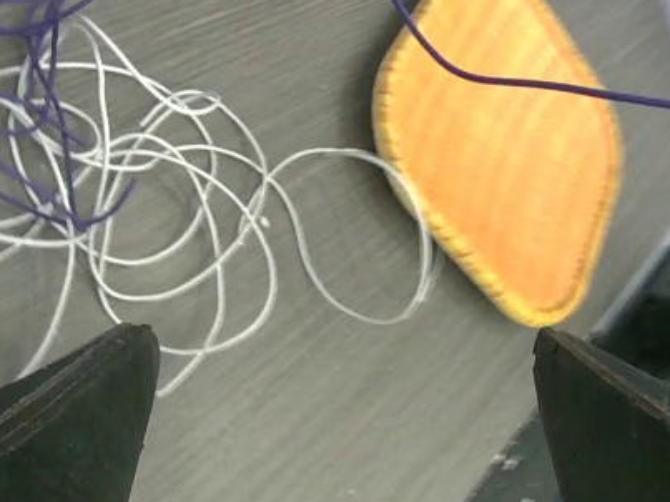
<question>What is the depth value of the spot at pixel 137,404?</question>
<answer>Maybe 13.6 centimetres.</answer>
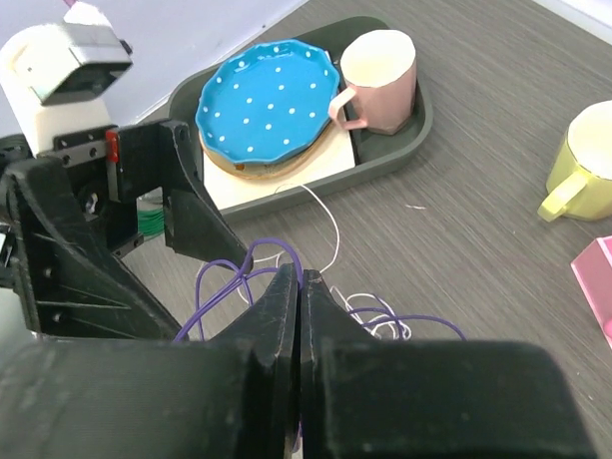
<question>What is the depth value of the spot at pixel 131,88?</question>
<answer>Maybe 68.8 centimetres.</answer>
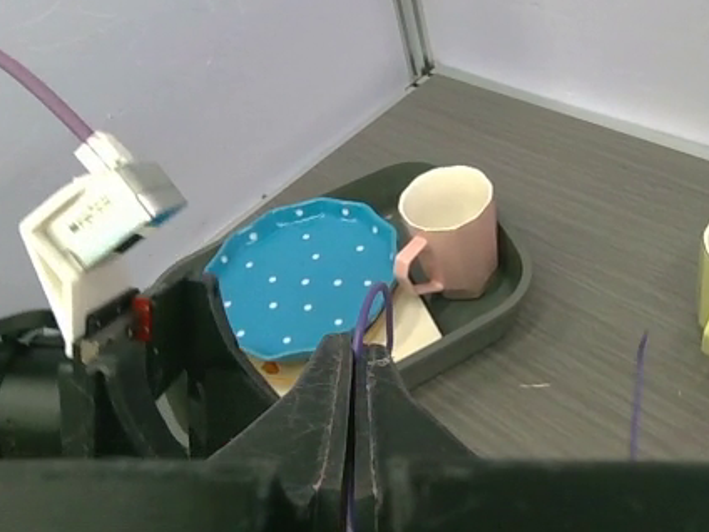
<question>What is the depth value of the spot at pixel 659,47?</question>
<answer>Maybe 68.3 centimetres.</answer>
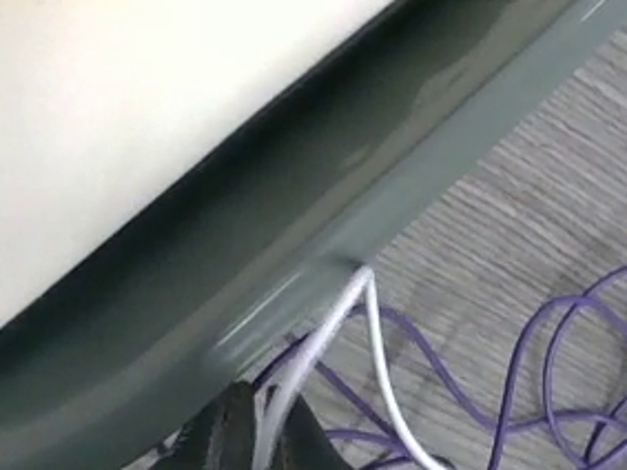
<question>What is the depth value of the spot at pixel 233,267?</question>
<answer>Maybe 12.2 centimetres.</answer>
